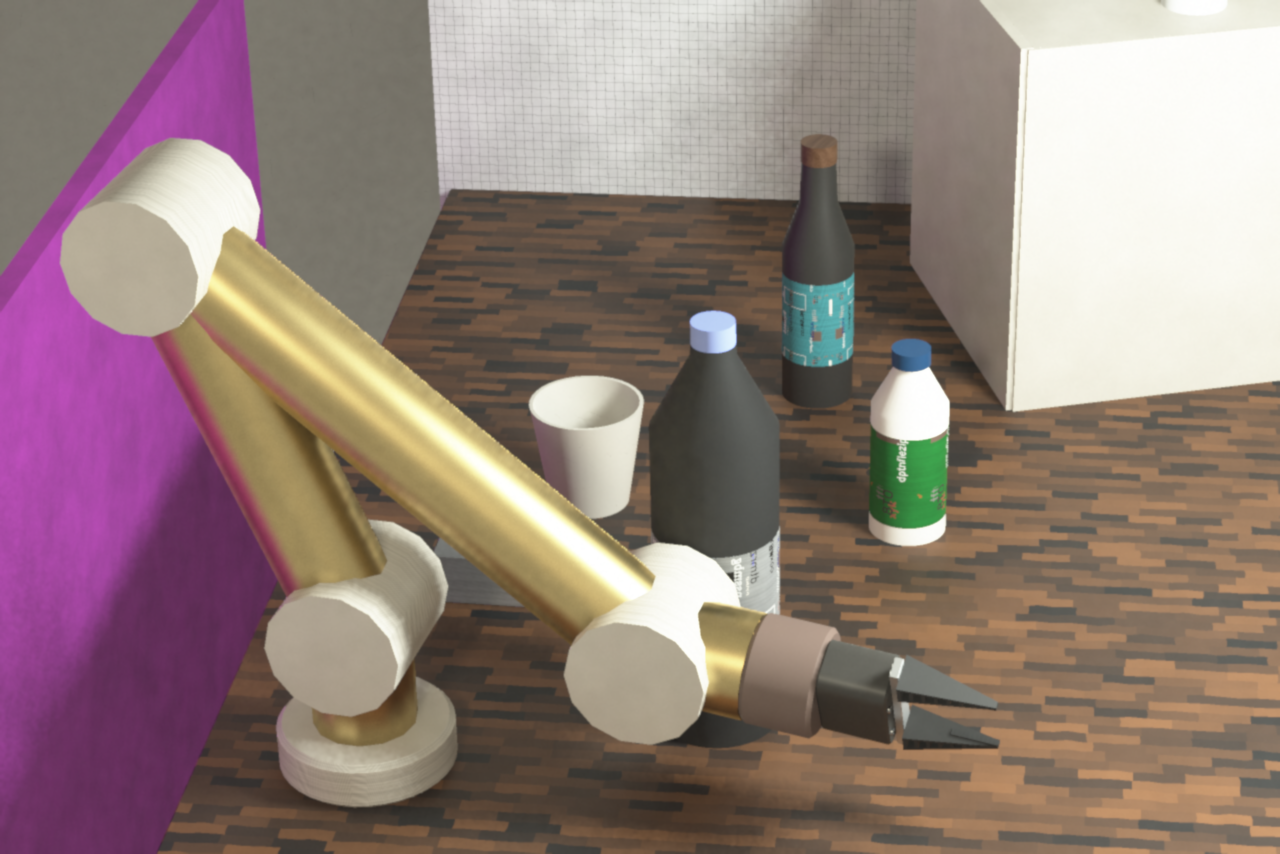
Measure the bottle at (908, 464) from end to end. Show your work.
True size ~ 16.5 cm
Opposite edges: (907, 545), (911, 339)
Size in the image = sqrt((911 - 907)**2 + (545 - 339)**2) = 206 px
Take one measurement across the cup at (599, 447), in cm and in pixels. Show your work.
True size ~ 7.8 cm
Opposite edges: (536, 438), (635, 453)
Size in the image = sqrt((635 - 536)**2 + (453 - 438)**2) = 100 px
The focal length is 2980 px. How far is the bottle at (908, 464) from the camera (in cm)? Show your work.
Depth = focal length * true size / size in the image = 2980 * 16.5 / 206 = 238.7 cm
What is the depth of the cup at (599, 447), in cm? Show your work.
Depth = focal length * true size / size in the image = 2980 * 7.8 / 100 = 232.4 cm
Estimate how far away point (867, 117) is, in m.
2.827
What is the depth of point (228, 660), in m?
2.920
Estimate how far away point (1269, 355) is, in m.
2.519
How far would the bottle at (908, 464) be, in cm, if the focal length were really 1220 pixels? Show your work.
Depth = focal length * true size / size in the image = 1220 * 16.5 / 206 = 97.7 cm
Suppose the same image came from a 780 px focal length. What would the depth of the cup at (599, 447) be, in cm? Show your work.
Depth = focal length * true size / size in the image = 780 * 7.8 / 100 = 60.8 cm
